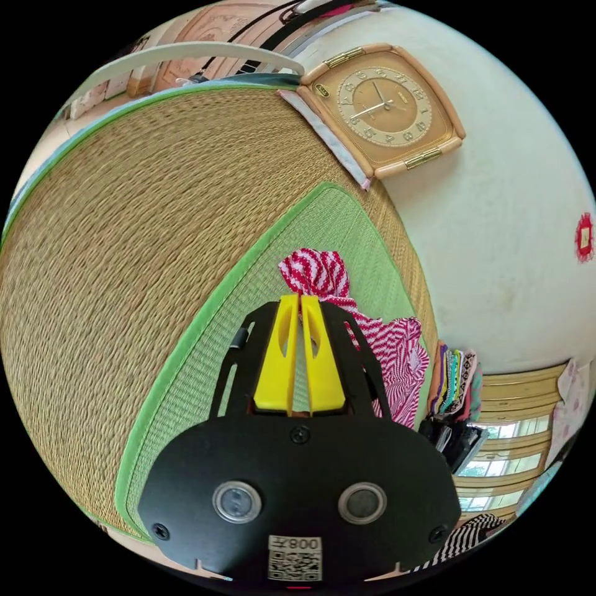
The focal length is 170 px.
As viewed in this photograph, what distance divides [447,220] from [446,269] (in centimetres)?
23.4

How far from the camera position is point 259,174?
0.600 ft

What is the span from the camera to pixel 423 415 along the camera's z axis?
0.707 m

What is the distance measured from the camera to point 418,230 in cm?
52.1

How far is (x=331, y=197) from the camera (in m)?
0.280

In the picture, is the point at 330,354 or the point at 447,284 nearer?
the point at 330,354

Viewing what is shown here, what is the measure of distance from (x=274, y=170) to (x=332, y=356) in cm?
24.5

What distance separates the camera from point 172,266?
126 millimetres

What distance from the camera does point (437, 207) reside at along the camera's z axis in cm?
40.9

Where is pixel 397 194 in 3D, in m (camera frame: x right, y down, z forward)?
(0.314, -0.356, 0.452)

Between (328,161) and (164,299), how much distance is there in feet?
1.209

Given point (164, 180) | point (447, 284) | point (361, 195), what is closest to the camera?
point (164, 180)

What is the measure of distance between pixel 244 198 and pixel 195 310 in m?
0.132

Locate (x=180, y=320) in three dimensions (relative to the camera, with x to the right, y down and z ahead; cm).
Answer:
(-10.4, 1.4, 13.0)

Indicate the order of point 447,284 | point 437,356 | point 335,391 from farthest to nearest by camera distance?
point 437,356 > point 447,284 > point 335,391

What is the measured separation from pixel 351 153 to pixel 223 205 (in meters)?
0.336

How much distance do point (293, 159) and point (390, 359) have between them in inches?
17.65

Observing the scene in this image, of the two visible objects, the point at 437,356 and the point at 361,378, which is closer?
the point at 361,378

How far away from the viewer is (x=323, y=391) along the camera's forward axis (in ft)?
0.218

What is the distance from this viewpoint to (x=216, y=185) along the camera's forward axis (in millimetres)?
149

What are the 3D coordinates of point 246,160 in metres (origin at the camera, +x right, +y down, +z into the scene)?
(-0.069, -0.182, 0.171)

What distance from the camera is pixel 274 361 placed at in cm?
7.8
